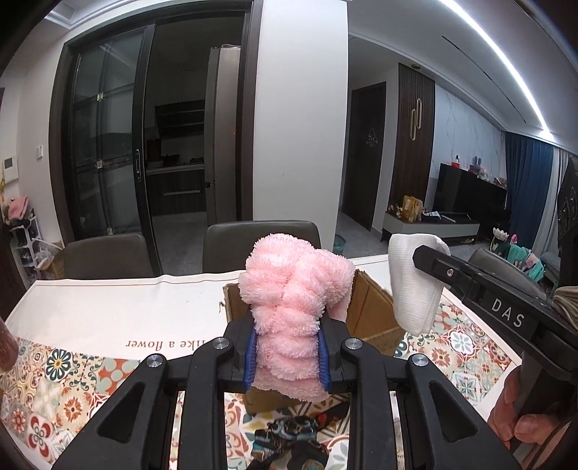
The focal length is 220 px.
From where this photo was taken, how far away is the white cloth @ x=412, y=282, in centimetres? Reply in plain English.
Answer:
Roughly 15.4 cm.
How far from the camera would you say the open cardboard box @ x=369, y=311 is, in centimetres? Reply in plain English.
Answer:
35.4 cm, roughly.
In this picture, how far from the camera is the spot at x=392, y=327, in centimetres? Reply in plain English.
Answer:
The depth is 29.2 cm.
Distance from camera: which is greater, the spot at x=283, y=207 or the fluffy pink towel @ x=294, y=289? Reply in plain English.
Answer:
The spot at x=283, y=207 is the farther one.
Which one is deeper in the image, the spot at x=237, y=112 or the spot at x=188, y=160? Reply in plain English.
Answer:
Looks like the spot at x=188, y=160.
The spot at x=223, y=270 or the spot at x=356, y=212: which one is farther away from the camera? Reply in plain English.
Answer:
That's the spot at x=356, y=212.
66 cm — is the spot at x=275, y=195 closer than that to the camera? (yes/no)
Answer:
no
